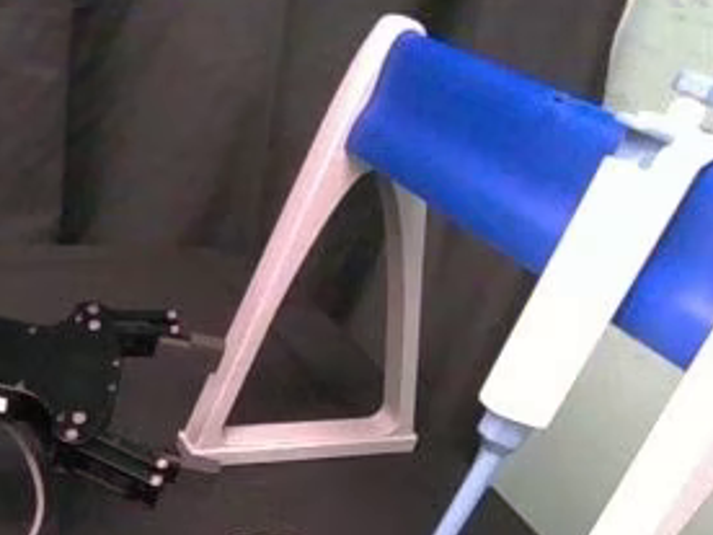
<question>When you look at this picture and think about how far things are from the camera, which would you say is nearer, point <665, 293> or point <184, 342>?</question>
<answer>point <665, 293></answer>
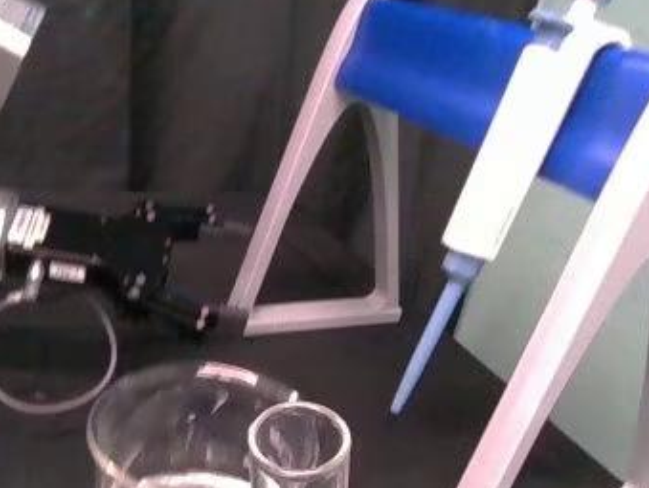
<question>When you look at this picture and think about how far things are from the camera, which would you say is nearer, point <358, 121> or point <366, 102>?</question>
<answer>point <366, 102></answer>
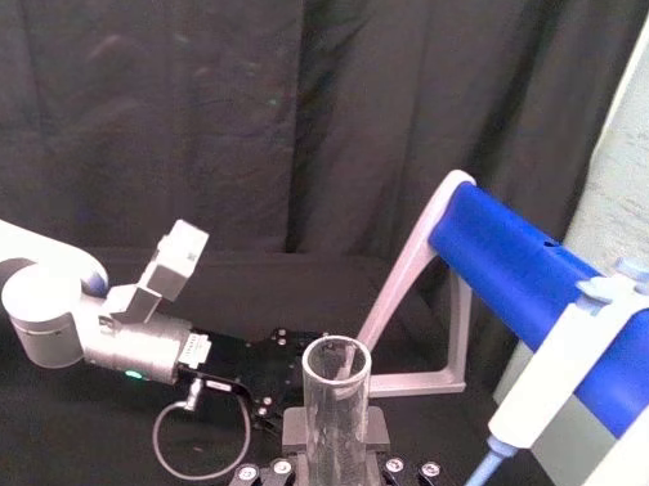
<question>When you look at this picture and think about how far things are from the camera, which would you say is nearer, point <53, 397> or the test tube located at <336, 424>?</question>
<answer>the test tube located at <336, 424></answer>
